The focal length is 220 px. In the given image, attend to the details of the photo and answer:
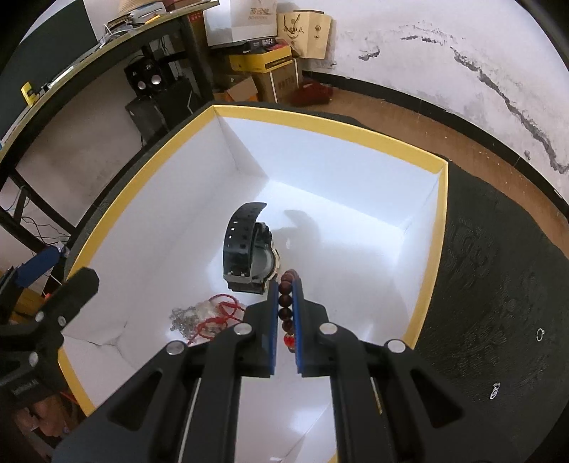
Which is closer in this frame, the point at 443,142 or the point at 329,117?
the point at 329,117

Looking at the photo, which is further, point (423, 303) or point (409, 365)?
point (423, 303)

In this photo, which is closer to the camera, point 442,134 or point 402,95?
point 442,134

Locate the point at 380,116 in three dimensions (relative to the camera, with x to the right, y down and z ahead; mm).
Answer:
(553, -686, 1064)

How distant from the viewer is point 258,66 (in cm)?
88.0

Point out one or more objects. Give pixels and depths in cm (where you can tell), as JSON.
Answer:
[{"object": "dark table", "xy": [498, 285]}, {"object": "black watch", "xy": [245, 246], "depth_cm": 16.5}, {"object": "red cord", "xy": [222, 313]}, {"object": "dark beaded bracelet", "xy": [286, 302]}, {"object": "silver chain", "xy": [183, 321]}]

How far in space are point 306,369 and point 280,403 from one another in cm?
13.4

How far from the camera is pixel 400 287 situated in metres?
0.148

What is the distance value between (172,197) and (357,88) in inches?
58.99

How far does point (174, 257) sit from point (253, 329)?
0.196 metres

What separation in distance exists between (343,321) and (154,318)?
0.202 m

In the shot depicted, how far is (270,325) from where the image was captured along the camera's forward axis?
0.282 ft

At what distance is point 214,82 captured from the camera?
1.050 m

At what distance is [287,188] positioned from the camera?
0.863ft

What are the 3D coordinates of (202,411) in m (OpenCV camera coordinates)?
(-0.022, 0.047, 0.040)

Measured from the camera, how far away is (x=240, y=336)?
0.076 m

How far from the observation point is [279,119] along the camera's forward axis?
0.594ft

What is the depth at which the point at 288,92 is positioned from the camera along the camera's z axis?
1145 mm
